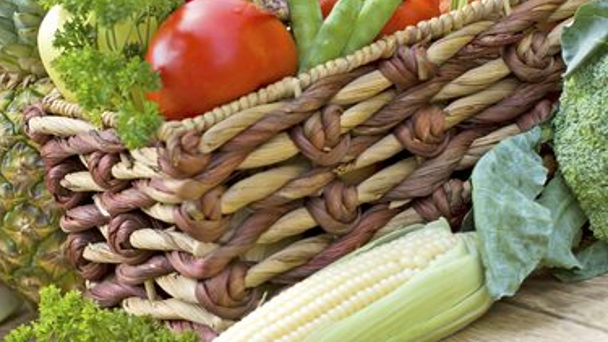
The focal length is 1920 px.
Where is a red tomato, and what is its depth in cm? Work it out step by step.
Position in the image: (216, 54)
Opposite edges: (149, 94), (287, 29)
Size in the image = √((287 - 149)² + (94 - 29)²) = 153 px
True size ≈ 7.9 cm
Distance = focal length · true size / size in the image = 1920 · 7.9 / 153 = 99.1 cm
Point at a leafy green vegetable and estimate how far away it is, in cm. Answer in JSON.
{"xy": [104, 26], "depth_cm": 99.4}
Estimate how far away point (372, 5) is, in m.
1.02
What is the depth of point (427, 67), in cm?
100.1
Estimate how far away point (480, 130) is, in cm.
104.0
